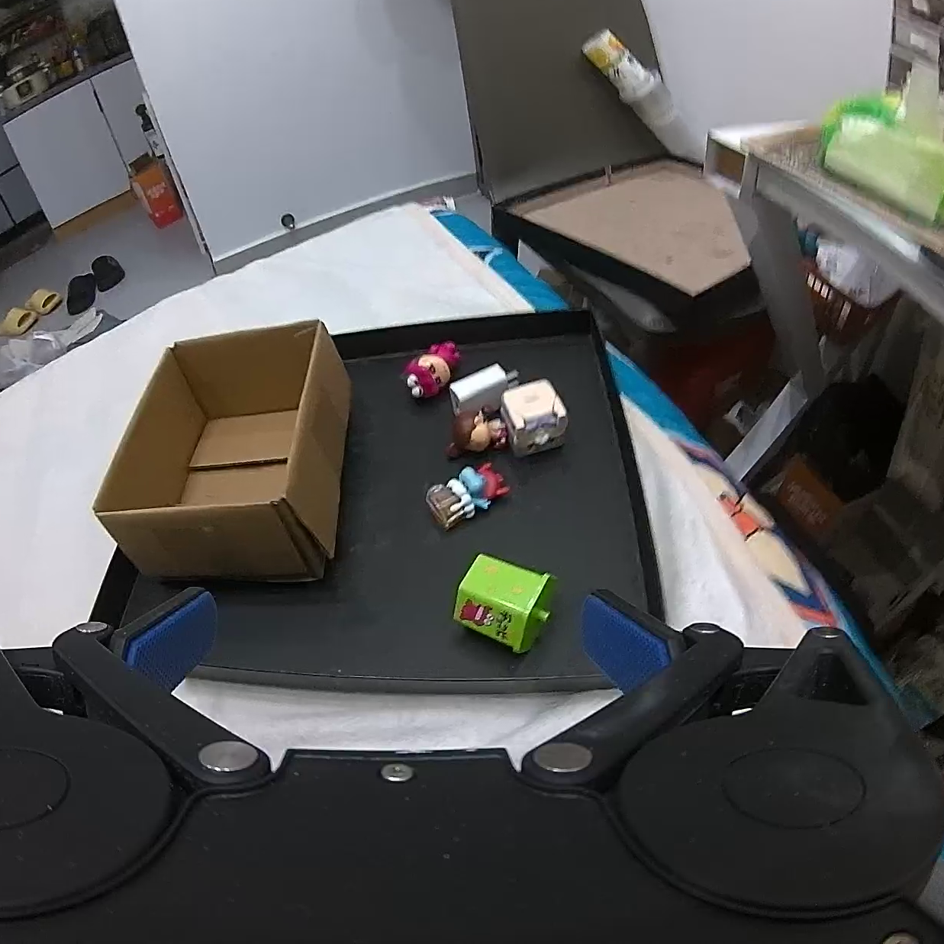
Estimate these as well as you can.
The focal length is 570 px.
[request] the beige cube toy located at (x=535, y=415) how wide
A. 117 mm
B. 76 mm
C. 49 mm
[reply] C.
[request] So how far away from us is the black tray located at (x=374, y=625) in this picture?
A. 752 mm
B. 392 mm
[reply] B.
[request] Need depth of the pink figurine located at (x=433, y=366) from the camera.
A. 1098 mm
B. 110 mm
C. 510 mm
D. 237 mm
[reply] C.
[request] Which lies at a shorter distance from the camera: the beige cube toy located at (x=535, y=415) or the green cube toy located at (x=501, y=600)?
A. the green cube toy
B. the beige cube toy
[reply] A.
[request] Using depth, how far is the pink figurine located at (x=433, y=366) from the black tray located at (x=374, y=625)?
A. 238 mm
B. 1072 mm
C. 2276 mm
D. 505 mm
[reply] A.
